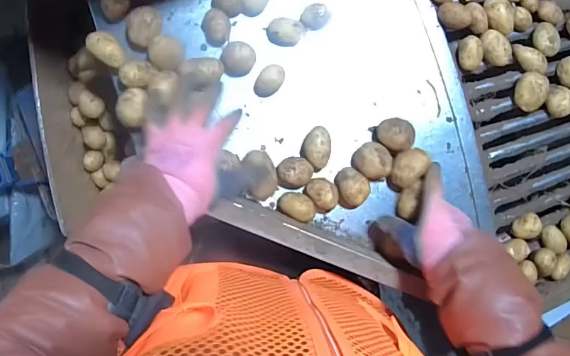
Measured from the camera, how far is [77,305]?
31.9 centimetres

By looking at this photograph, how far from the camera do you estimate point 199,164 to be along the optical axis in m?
0.45

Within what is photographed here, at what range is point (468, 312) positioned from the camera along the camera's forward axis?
15.01 inches

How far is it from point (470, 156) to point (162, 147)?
397 millimetres

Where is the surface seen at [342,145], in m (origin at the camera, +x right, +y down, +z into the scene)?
(0.074, -0.042, 0.554)

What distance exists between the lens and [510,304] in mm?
367

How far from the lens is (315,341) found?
28.5 centimetres

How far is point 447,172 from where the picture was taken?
558 millimetres

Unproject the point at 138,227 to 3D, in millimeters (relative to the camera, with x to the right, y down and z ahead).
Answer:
(-130, 44, 373)

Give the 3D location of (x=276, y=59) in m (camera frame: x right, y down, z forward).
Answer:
(-0.009, -0.149, 0.535)

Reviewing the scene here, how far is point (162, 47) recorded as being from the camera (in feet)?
1.60

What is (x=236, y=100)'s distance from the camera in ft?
1.77

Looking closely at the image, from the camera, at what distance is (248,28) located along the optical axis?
0.53 m
